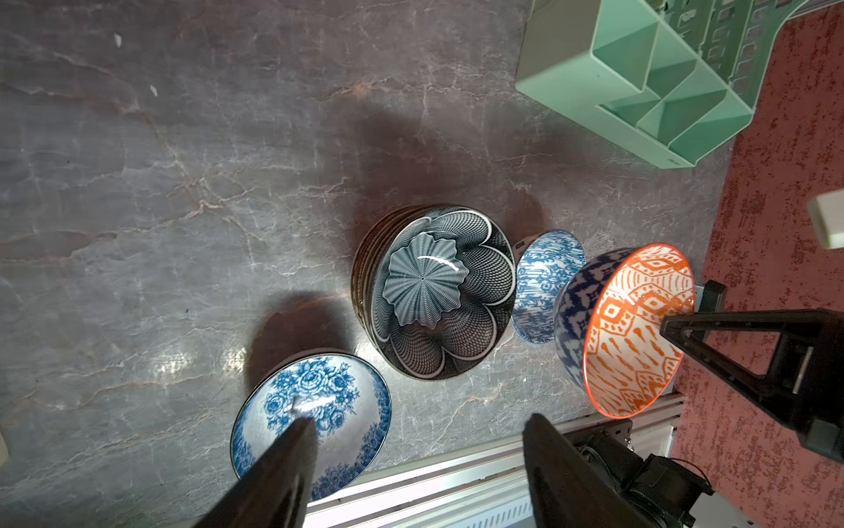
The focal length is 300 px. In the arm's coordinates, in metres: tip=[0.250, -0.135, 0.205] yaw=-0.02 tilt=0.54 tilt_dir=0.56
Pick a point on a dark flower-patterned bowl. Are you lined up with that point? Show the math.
Dark flower-patterned bowl: pixel (439, 292)
Going straight down, the gripper lands at: (321, 285)
Offset right in the image ≈ 0.085 m
Offset up in the image ≈ -0.001 m
Image right, in the arm's axes = (cos(yaw), sin(yaw)) = (cos(-0.02), sin(-0.02)) = (1.000, -0.020)
Image up, in the arm's axes = (-sin(yaw), cos(yaw)) = (0.020, 1.000)
Move = offset right × image right + offset up × image up = 0.085 × (1.000, -0.020) + (-0.001) × (0.020, 1.000) = (0.085, -0.003) m
Goal = tip + move = (0.250, -0.135) + (0.085, -0.003) = (0.335, -0.138) m
Distance to move = √(0.085² + (-0.003)²) = 0.085 m
Lined up (within 0.02 m)? 0.085 ≥ 0.02, so no
